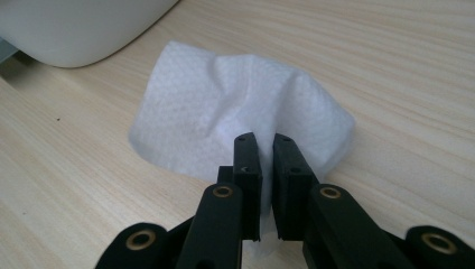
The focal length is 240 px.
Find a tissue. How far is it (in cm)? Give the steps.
Location: (235, 121)
Endpoints: (202, 178), (281, 63)
Size in pixels = sqrt((281 - 202)^2 + (178 - 63)^2) = 140 px
Actual size: about 7.0 cm
Distance from the camera = focal length * actual size / size in pixels = 240 * 7.0 / 140 = 12.0 cm
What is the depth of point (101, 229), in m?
0.127
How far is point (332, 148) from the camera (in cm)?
9.9
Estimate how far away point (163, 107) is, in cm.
11.8
